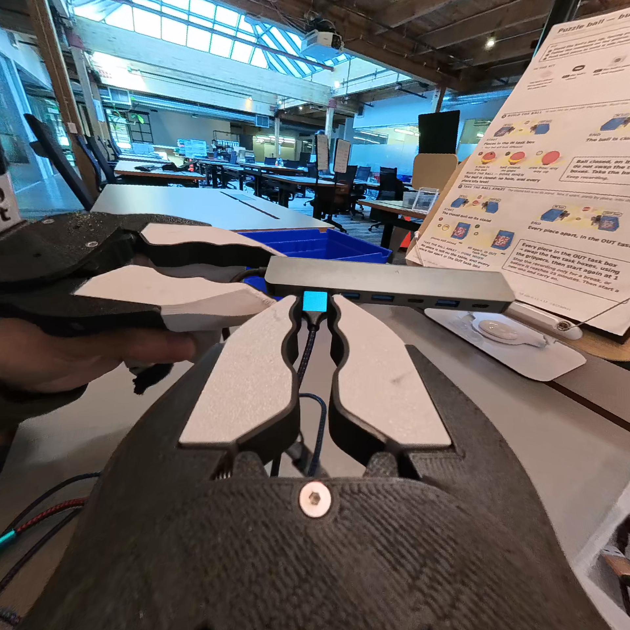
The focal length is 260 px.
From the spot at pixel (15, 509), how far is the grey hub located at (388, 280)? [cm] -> 30.8 cm.
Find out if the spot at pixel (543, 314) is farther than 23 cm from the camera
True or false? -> True.
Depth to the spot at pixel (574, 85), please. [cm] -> 38.0 cm.
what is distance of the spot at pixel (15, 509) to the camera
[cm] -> 19.2 cm.
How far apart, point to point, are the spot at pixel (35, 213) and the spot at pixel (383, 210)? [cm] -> 462.9 cm.
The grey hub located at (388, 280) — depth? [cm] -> 15.0 cm.
